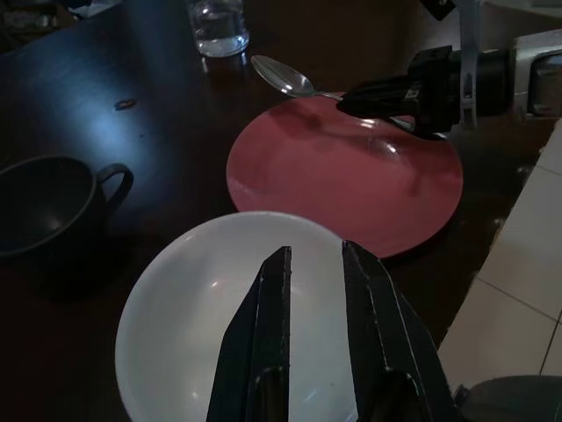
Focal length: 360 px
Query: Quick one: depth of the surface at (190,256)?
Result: about 25.4cm
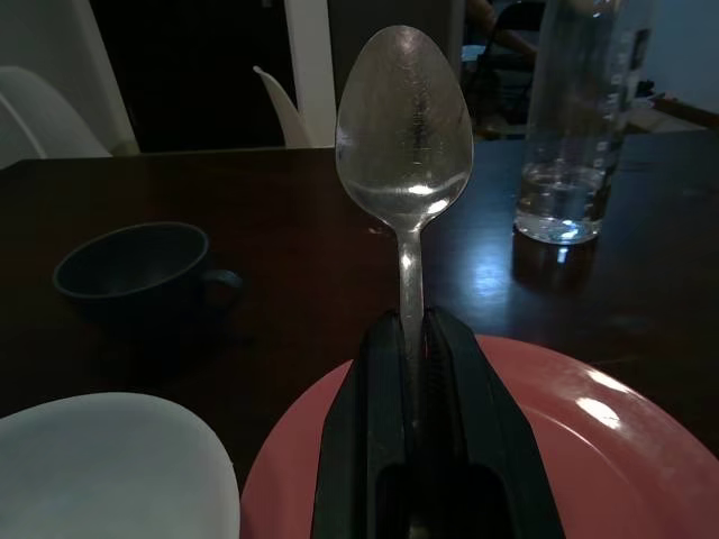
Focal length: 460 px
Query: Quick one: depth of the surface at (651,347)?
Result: about 28.7cm
